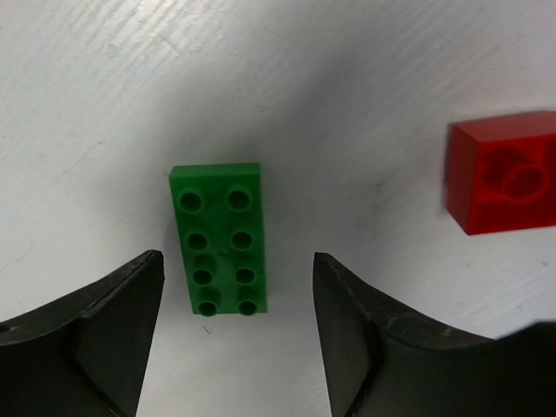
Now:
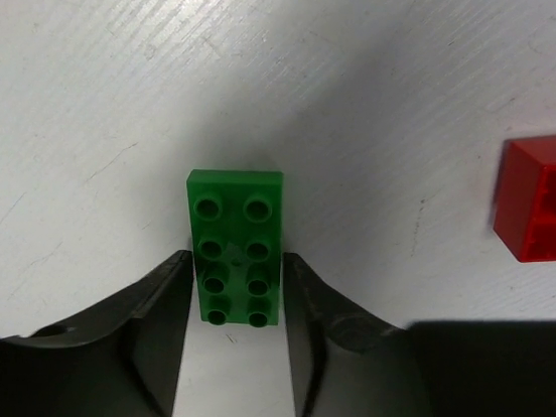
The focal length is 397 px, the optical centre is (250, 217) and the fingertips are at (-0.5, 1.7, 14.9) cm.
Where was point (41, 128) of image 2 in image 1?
[8, 129]
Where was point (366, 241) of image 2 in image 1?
[331, 226]
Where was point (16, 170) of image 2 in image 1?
out of view
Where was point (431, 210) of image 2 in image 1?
[387, 193]
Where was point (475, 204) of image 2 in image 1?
[428, 185]
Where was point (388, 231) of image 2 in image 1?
[350, 215]
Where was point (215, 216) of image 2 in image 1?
[198, 208]
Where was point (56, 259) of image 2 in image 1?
[31, 259]
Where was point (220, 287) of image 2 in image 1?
[208, 278]
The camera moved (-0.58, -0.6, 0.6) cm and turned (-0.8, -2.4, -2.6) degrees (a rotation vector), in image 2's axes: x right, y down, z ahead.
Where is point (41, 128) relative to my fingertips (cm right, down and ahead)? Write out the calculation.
In image 1: (8, 129)
Lens distortion: small
Corrected for the turn = (8, 129) rotated by (0.8, 2.4, 2.6) degrees = (34, 115)
Shift in y = 115 - 128 = -13 px
Pixels from centre = 115 - 217 = -102 px
Depth = (focal length · move down - pixels from centre · move ahead) / shift = (397 · (-0.6) - (-102) · 0.6) / (-13) = (-238.2 - (-61.2)) / (-13) = -177 / (-13) = 13.6 cm
Right of the camera = (x - centre x) · depth / focal length = (41 - 250) · 13.6 / 397 = -7.2 cm
Down from the camera = (y - centre y) · depth / focal length = (128 - 217) · 13.6 / 397 = -3.0 cm
Offset = (right, down, depth) - fingertips = (-7.2, -3.0, 13.6) - (-0.5, 1.7, 14.9) = (-6.7, -4.7, -1.3) cm
Between the fingers? no
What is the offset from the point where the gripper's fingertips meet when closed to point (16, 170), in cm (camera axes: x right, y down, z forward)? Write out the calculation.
In image 1: out of view, so can't triangulate
Estimated depth ≈ 14.3 cm
Right of the camera = (x - centre x) · depth / focal length = (16 - 250) · 14.3 / 397 = -8.4 cm
Down from the camera = (y - centre y) · depth / focal length = (170 - 217) · 14.3 / 397 = -1.7 cm
Offset = (right, down, depth) - fingertips = (-8.4, -1.7, 14.3) - (-0.5, 1.7, 14.9) = (-7.9, -3.4, -0.6) cm
Between the fingers? no
